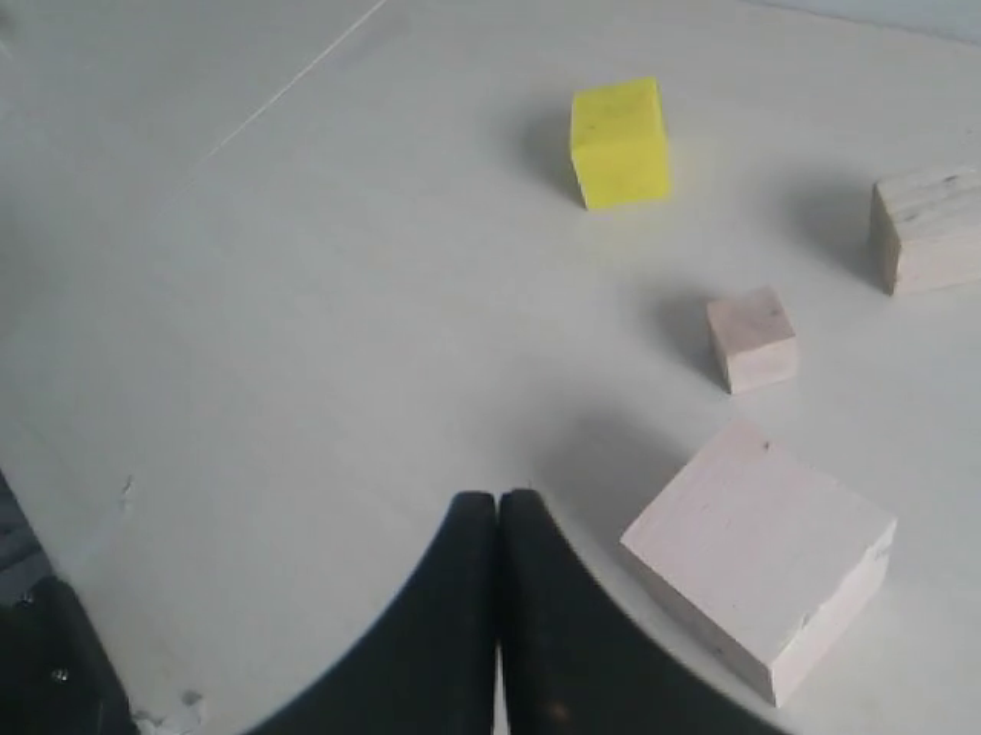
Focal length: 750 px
<question>How far should the end effector advance along its axis to be level with the smallest pale cube seen at (751, 342) in meters? Leave out the unit.</question>
<answer>0.288</answer>
<question>The plywood cube seen at (928, 230): how far in front of the fingers, along the direction the hand points in meters? Leave out the unit.</question>
<answer>0.304</answer>
<question>Looking at this frame, should the TCP go left to align with the plywood cube seen at (928, 230)?</question>
<answer>No</answer>
<question>gripper to the large pale wooden cube seen at (759, 559): go left or go right?</question>
<answer>right</answer>
<question>Are my finger tips less than 0.19 meters off from the yellow cube seen at (621, 141)?</question>
<answer>No</answer>
<question>gripper to the smallest pale cube seen at (751, 342): go left or go right?</question>
<answer>right</answer>
<question>If the gripper moves 0.4 meters in the direction it points, is it still short of the large pale wooden cube seen at (759, 559), or not?</question>
<answer>No</answer>
<question>Seen from my wrist camera, is the large pale wooden cube seen at (759, 559) above or below my line, and how far in meters? Leave out the unit. Count down as positive.</question>
<answer>0.122</answer>
